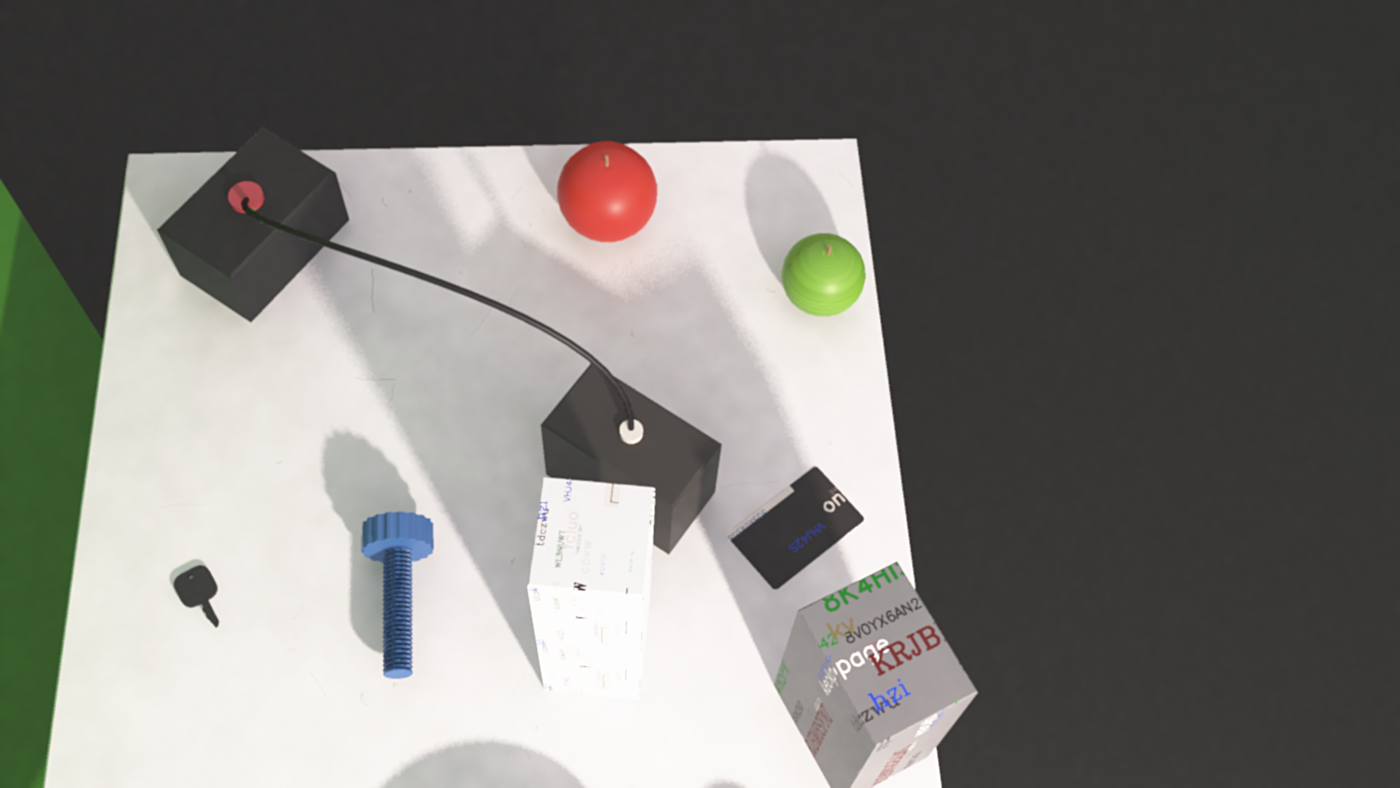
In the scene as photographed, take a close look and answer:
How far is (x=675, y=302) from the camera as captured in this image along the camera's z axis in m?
1.142

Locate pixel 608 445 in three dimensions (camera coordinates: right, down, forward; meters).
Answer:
(-0.060, 0.034, 0.991)

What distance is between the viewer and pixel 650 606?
1.032 meters

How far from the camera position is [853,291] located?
1106mm

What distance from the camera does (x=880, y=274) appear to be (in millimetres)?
1990

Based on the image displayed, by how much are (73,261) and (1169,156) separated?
1.483m

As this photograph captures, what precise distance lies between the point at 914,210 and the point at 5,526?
124.1 centimetres

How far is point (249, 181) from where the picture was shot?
108.8 cm

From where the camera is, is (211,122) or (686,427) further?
(211,122)

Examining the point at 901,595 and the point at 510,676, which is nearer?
the point at 901,595

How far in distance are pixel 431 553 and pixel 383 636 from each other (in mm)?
69

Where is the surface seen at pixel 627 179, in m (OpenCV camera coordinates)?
(-0.054, -0.158, 1.110)

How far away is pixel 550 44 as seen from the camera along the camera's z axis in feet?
7.016

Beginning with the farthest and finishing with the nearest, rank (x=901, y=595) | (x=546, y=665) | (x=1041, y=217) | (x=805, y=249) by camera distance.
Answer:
1. (x=1041, y=217)
2. (x=805, y=249)
3. (x=546, y=665)
4. (x=901, y=595)

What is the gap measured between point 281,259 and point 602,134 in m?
1.017

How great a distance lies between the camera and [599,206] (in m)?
1.108

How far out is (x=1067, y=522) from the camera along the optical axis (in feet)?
6.039
